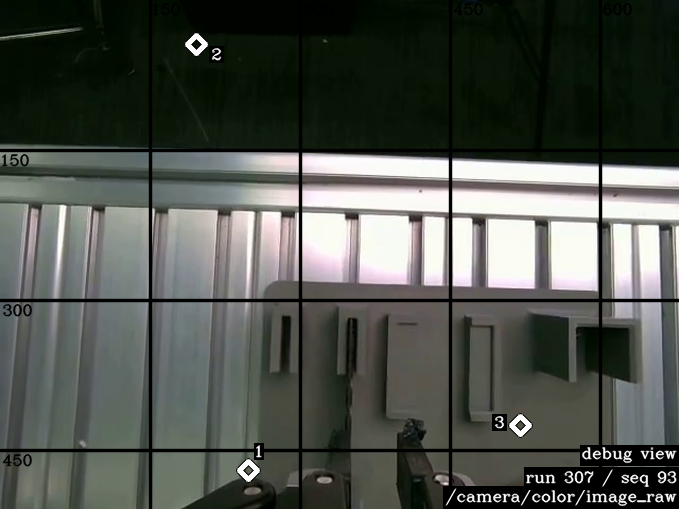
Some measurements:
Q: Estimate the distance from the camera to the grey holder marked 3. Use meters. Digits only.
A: 0.246
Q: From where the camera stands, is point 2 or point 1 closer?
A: point 1
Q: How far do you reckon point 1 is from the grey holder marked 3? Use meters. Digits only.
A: 0.163
